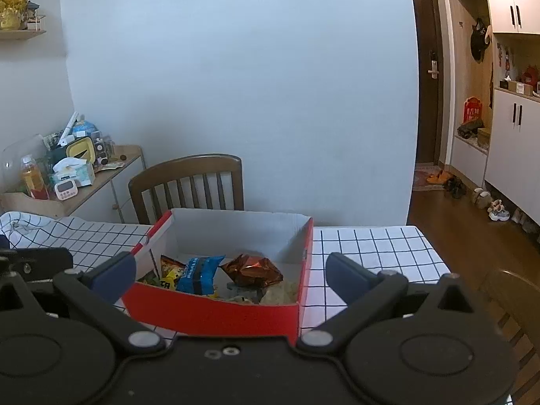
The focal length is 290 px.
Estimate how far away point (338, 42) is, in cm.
100.9
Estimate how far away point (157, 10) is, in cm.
105.5
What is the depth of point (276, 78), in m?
1.115
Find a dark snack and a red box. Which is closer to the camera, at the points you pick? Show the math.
Dark snack: at (248, 271), depth ≈ 41.6 cm
Red box: at (184, 233), depth ≈ 58.1 cm
Compare the depths: 41.6 < 58.1
Closer: dark snack
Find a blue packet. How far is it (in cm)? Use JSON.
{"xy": [197, 279], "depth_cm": 41.8}
